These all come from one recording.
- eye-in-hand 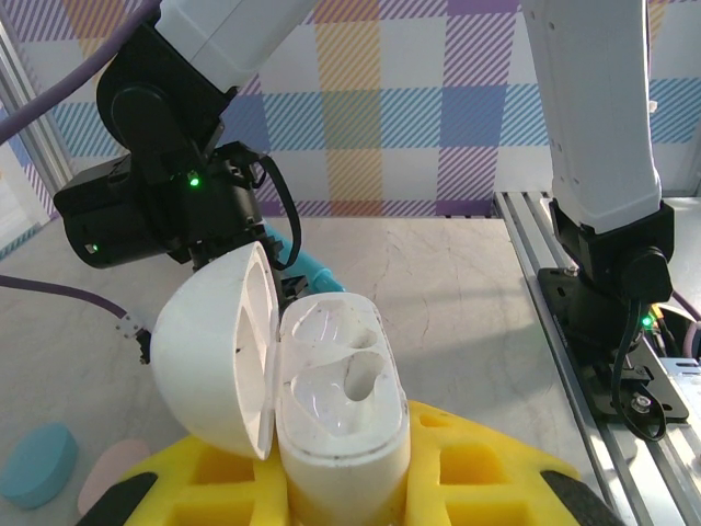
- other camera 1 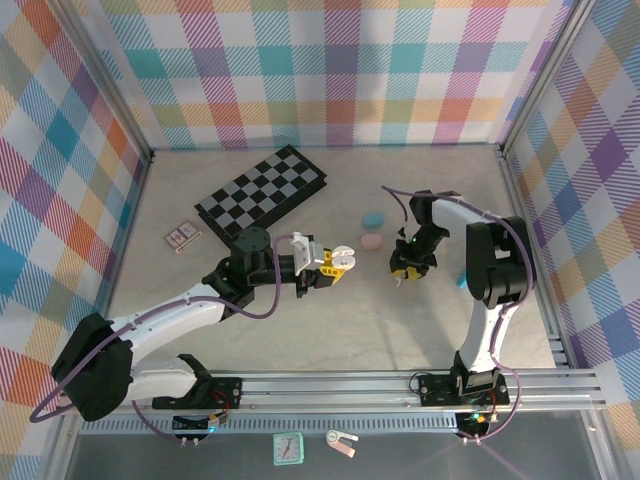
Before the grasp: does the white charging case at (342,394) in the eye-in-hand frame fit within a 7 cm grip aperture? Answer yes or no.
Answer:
Yes
